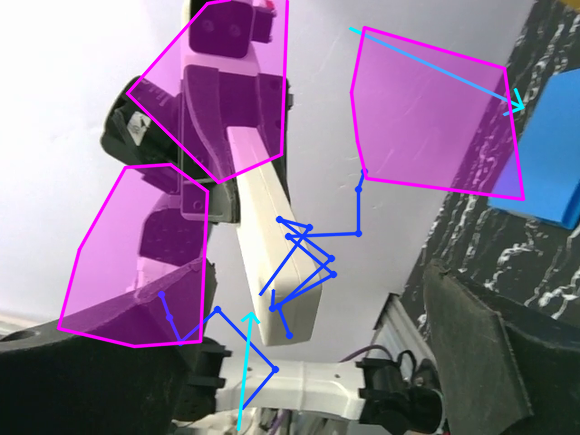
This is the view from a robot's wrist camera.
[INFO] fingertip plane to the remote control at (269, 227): 2.0cm
